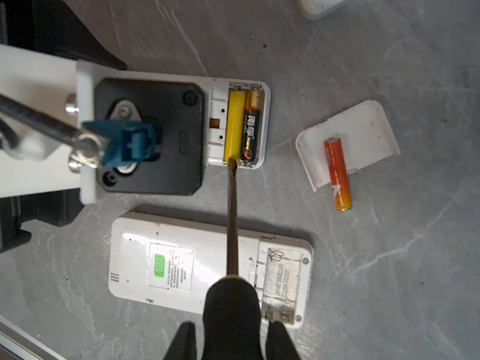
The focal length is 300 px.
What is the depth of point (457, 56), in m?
0.181
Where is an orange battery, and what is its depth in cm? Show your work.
Pixel: (331, 144)
Edges: (331, 137), (345, 210)
Span in the image = √((345 - 331)² + (210 - 137)²) = 74 px
True span ≈ 4.3 cm
Distance = focal length · true span / span in the image = 300 · 4.3 / 74 = 17.4 cm
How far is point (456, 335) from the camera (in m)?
0.194
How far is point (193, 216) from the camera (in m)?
0.216
